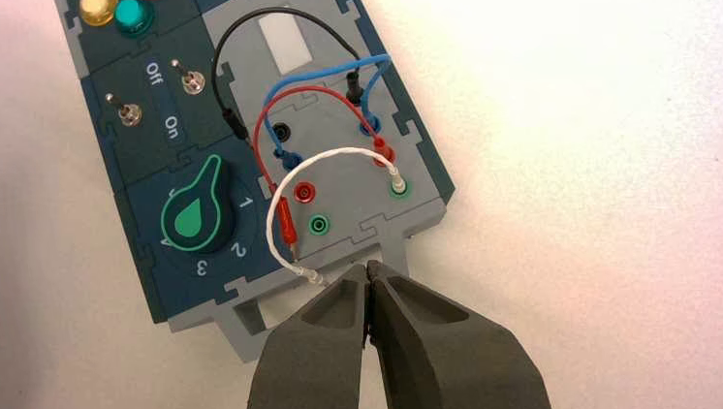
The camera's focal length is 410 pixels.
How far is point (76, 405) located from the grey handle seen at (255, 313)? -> 22.3 cm
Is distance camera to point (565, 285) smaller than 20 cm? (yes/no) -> no
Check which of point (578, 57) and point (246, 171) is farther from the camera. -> point (578, 57)
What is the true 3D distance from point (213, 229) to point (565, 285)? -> 26.0 cm
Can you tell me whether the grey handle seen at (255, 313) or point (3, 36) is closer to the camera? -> the grey handle seen at (255, 313)
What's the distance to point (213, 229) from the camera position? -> 25.1 cm
